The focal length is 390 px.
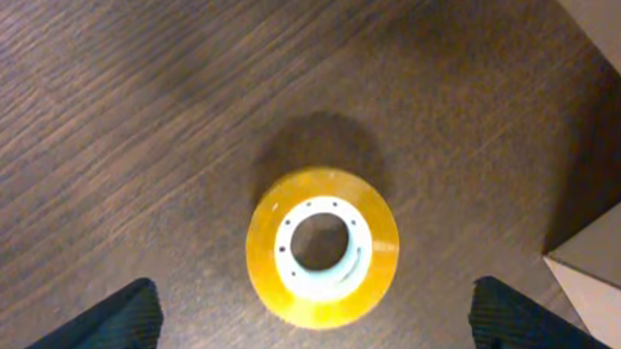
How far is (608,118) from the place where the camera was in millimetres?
161

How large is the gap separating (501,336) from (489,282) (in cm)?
1.1

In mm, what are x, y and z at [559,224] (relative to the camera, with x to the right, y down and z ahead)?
(107, 21, 163)

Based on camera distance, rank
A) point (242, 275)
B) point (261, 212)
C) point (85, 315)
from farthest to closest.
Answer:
point (242, 275)
point (261, 212)
point (85, 315)

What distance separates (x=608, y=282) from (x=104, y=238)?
183 mm

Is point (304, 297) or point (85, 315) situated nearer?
point (85, 315)

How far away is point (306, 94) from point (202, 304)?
3.66 inches

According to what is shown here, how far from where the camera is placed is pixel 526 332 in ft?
0.24

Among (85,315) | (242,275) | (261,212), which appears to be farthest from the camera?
(242,275)

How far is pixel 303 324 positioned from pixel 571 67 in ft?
0.49

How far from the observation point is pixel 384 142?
155mm

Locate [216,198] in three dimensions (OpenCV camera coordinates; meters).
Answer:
(-0.037, 0.009, 0.153)

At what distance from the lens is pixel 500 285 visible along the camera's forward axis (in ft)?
0.28

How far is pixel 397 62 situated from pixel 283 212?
0.246 feet

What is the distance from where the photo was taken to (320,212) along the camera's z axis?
0.16m

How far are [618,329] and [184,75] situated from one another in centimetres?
18.9

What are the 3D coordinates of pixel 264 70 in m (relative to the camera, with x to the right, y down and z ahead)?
(-0.018, -0.040, 0.150)

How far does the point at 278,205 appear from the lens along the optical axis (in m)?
0.14

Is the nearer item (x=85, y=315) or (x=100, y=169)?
(x=85, y=315)

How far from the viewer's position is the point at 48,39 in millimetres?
144

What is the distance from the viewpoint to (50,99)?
14.6cm

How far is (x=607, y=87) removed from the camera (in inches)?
6.27
